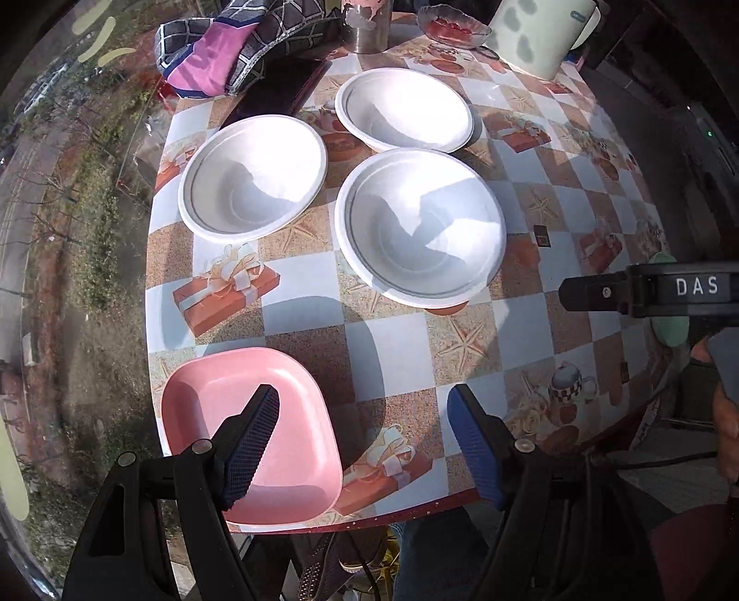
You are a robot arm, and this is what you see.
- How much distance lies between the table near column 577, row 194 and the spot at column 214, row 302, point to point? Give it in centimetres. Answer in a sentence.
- Going straight from the table near column 577, row 194 to the spot at column 214, row 302 covers 41.5 centimeters.
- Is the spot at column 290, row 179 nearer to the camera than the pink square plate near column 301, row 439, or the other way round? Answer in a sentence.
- Weighing the pink square plate near column 301, row 439 against the spot at column 290, row 179 for camera distance, the nearer is the pink square plate near column 301, row 439.
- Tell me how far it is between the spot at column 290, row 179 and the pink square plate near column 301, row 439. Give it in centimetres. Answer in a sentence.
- The 3D distance between the spot at column 290, row 179 and the pink square plate near column 301, row 439 comes to 22.3 centimeters.
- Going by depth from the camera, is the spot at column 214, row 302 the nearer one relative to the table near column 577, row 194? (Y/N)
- Y
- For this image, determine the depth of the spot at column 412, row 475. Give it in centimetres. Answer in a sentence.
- Along the camera's viewing axis, the spot at column 412, row 475 is 20.7 centimeters out.
